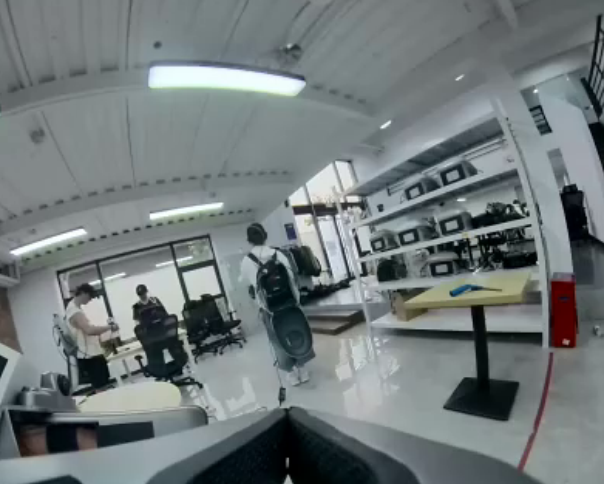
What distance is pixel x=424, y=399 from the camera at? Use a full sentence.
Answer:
Measured from the camera, pixel x=424, y=399 is 127.7cm away.
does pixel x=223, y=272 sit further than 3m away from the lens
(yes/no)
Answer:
Yes.
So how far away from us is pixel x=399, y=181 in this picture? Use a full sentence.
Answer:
Looking through the camera, pixel x=399, y=181 is about 303.0cm away.
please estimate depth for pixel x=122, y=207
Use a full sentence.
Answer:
The distance from the camera to pixel x=122, y=207 is 322.1cm.
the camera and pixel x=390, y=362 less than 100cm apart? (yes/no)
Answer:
No.
